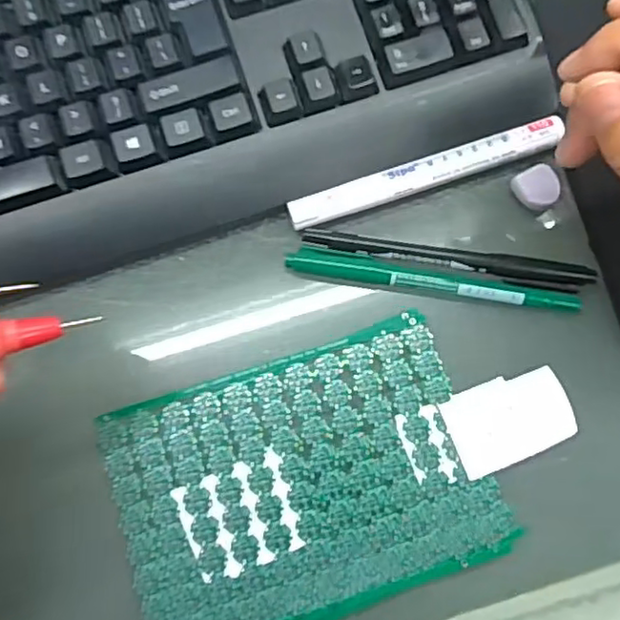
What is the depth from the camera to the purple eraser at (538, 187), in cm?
31.4
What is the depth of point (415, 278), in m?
0.30
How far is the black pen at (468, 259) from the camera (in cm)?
30.7
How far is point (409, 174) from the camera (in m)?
0.31
